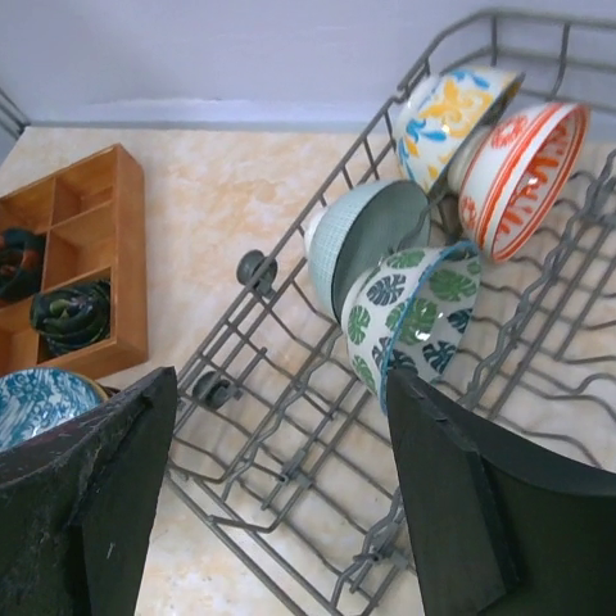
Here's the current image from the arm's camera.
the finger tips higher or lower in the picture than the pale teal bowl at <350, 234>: Lower
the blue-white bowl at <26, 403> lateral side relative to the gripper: Left
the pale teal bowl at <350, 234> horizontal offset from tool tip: 4.1 cm to the right
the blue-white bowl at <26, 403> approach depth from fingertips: 10.9 cm
